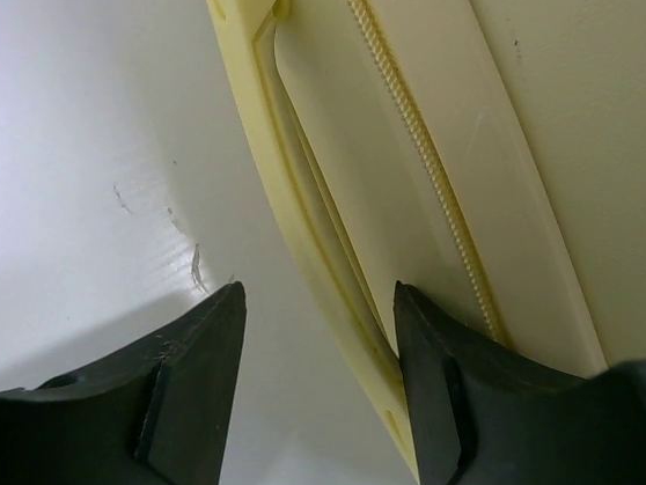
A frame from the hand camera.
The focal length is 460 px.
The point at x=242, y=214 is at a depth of 8 inches.
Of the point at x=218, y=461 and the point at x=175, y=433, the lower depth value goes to the point at x=175, y=433.
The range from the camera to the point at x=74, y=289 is 7 inches.
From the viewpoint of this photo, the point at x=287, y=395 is 8 inches away.
